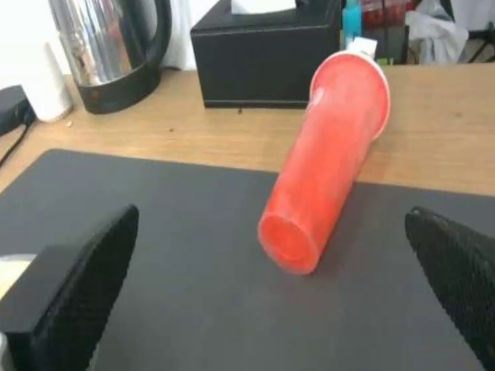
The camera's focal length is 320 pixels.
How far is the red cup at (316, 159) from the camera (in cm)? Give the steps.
Real span ≈ 6.5 cm
Edge pixels: (291, 150), (357, 174)
Apparent span = sqrt((357 - 291)^2 + (174 - 150)^2) = 70 px
Depth = focal length * real span / apparent span = 320 * 6.5 / 70 = 29.7 cm
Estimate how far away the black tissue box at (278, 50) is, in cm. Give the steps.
Real span ≈ 20.5 cm
Edge pixels: (196, 60), (338, 44)
Apparent span = sqrt((338 - 196)^2 + (60 - 44)^2) = 143 px
Depth = focal length * real span / apparent span = 320 * 20.5 / 143 = 45.9 cm
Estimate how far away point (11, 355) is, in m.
0.069
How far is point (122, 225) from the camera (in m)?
0.110
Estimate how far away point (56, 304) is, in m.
0.077
